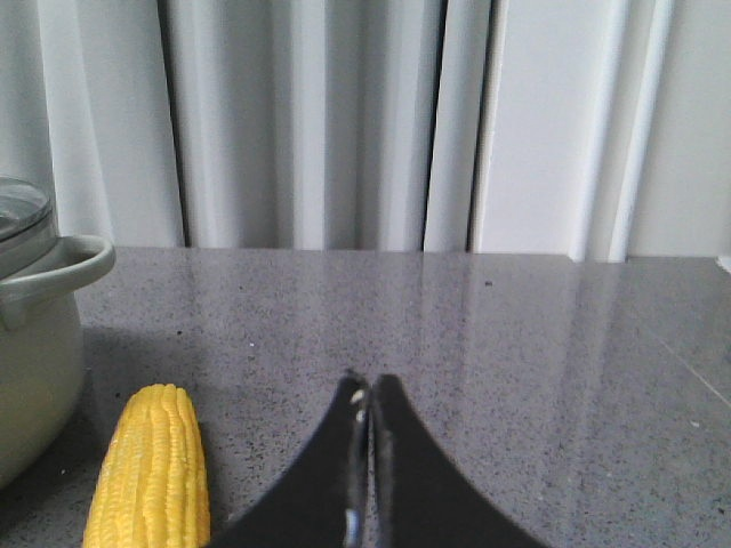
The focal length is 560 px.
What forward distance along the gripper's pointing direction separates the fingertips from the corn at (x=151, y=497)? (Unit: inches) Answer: around 3.5in
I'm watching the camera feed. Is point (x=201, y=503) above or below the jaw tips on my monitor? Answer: below
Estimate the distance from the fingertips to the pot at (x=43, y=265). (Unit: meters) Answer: around 0.244m
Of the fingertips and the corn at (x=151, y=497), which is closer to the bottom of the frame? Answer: the corn at (x=151, y=497)
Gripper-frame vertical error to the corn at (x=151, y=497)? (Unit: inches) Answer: 4.1in down
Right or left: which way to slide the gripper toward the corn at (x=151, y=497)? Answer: left
